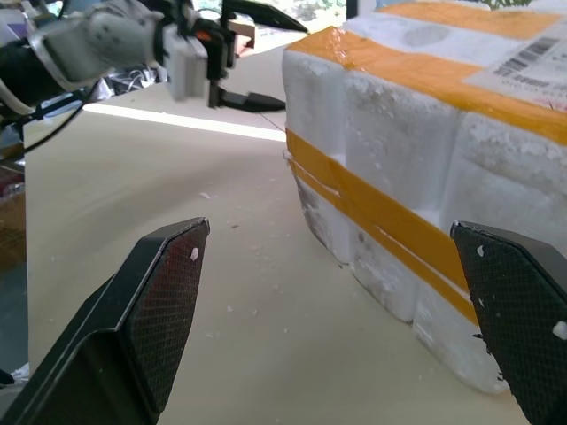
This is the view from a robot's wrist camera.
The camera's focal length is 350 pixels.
the surface at (291, 103) depth estimate - 11.1 inches
the surface at (164, 349) depth estimate - 2.7 inches
the surface at (485, 195) depth estimate - 6.1 inches
the surface at (402, 79) depth estimate - 7.2 inches
the surface at (360, 45) depth estimate - 9.2 inches
the surface at (350, 229) depth estimate - 11.3 inches
dist the surface at (402, 79) to the surface at (500, 86) - 1.8 inches
direct distance the surface at (291, 103)–the surface at (350, 229) - 4.5 inches
